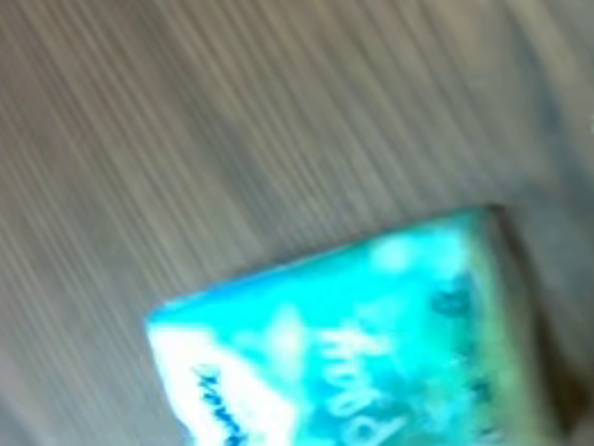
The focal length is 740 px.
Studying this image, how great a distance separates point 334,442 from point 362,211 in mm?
52

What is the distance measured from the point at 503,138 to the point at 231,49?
6.9 cm

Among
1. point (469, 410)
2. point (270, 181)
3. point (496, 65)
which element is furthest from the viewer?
point (270, 181)

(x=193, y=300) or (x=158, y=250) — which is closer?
(x=193, y=300)

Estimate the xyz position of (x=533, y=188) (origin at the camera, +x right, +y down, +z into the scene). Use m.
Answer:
(0.049, -0.007, 0.148)

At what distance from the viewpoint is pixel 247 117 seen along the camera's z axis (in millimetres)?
179

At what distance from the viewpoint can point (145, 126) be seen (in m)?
0.193

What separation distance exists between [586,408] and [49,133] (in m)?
0.150

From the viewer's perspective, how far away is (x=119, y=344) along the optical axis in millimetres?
199

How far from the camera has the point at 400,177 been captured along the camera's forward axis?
0.162 metres

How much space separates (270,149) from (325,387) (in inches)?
2.42

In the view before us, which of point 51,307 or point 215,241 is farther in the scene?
point 51,307

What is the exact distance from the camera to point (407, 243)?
0.134m

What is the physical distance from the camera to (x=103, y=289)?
200 mm

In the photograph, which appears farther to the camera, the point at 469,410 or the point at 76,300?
the point at 76,300

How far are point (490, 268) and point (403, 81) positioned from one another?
50 millimetres

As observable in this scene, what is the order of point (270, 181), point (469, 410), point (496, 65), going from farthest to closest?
point (270, 181) > point (496, 65) > point (469, 410)

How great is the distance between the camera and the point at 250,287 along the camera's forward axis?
0.149m

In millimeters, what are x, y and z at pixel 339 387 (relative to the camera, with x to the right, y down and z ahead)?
(8, 31, 139)

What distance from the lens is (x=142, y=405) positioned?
0.196 metres

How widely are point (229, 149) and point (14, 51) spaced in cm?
7.0

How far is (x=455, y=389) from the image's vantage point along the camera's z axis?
0.130 m

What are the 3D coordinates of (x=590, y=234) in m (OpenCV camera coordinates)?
(0.059, 0.002, 0.143)
